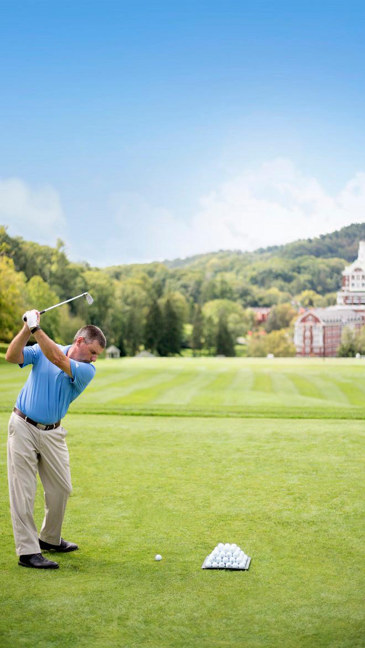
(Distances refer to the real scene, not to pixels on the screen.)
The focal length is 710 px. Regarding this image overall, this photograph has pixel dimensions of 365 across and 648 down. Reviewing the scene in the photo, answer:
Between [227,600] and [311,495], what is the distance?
8.02 ft

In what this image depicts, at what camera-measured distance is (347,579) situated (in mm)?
4250

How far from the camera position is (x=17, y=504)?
4.75 m

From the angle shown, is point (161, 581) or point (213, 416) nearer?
point (161, 581)

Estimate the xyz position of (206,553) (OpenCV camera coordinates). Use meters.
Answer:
(0.16, 1.54, 4.75)

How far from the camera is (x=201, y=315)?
28266 millimetres

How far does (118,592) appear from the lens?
13.3ft

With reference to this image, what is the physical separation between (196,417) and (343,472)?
4924 mm

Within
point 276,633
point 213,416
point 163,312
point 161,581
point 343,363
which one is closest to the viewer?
point 276,633

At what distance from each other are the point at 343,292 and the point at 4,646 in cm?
2466

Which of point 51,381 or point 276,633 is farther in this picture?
point 51,381

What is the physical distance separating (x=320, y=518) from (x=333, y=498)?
23.9 inches

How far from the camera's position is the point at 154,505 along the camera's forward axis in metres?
5.88

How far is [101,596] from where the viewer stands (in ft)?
13.1

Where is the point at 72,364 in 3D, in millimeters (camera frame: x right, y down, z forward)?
(-740, 274, 4758)

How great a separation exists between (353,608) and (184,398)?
36.4 ft

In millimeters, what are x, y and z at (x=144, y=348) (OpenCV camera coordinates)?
(-1519, 972, 27875)

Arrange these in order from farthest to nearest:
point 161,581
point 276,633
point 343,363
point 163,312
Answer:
point 163,312 → point 343,363 → point 161,581 → point 276,633

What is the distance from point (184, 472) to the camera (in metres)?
7.10

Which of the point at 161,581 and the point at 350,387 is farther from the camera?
the point at 350,387

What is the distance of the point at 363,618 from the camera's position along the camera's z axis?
365 cm

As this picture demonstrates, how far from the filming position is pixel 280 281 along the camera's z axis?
94.7 feet

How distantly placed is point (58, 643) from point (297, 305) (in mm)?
24773
